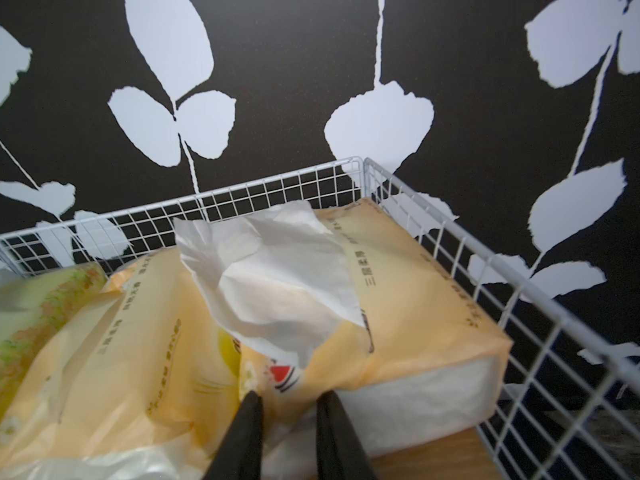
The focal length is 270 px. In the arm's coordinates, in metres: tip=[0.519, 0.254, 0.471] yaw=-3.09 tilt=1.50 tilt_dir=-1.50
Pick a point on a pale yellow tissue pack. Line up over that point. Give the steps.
Pale yellow tissue pack: pixel (134, 387)
Spot straight below the gripper: (288, 400)
Error right in the image ≈ -0.052 m
Error up in the image ≈ 0.001 m
Image right, in the arm's axes = (cos(yaw), sin(yaw)) = (cos(-3.09), sin(-3.09)) = (-0.999, -0.052)
Image up, in the arm's axes = (-sin(yaw), cos(yaw)) = (0.052, -0.999)
Move = error right · image right + error up · image up = -0.052 · (-0.999, -0.052) + 0.001 · (0.052, -0.999) = (0.052, 0.002) m
Goal = tip + move = (0.519, 0.254) + (0.052, 0.002) = (0.571, 0.256) m
Length of the move = √(0.052² + 0.002²) = 0.052 m
Lined up before the move (within 0.02 m)? 0.052 ≥ 0.02, so no
